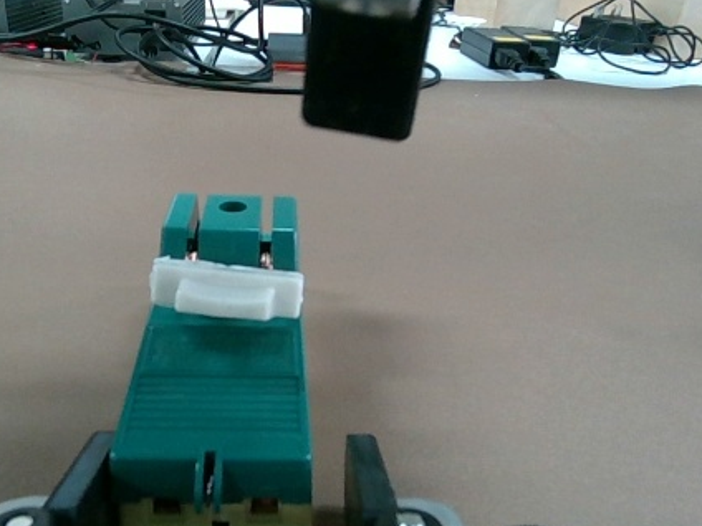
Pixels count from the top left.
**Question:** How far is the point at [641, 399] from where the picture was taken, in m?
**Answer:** 0.212

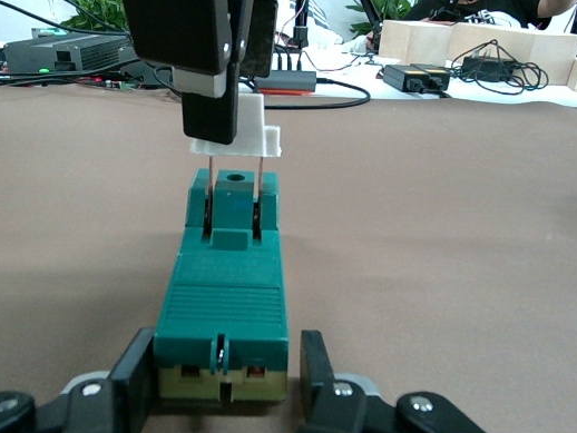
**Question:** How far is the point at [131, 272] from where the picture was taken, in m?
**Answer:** 0.215

